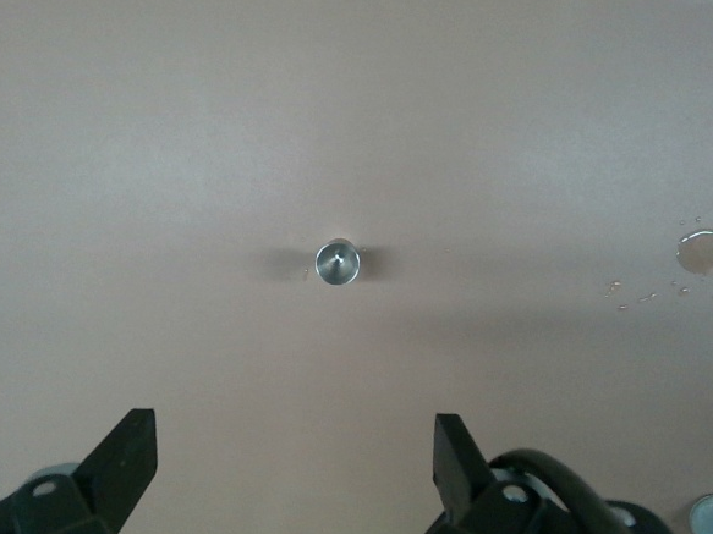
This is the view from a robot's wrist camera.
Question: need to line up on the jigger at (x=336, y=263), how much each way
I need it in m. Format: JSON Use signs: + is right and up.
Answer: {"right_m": 0.023, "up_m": 0.022}

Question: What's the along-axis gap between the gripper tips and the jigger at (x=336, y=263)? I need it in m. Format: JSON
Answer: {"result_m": 0.391}

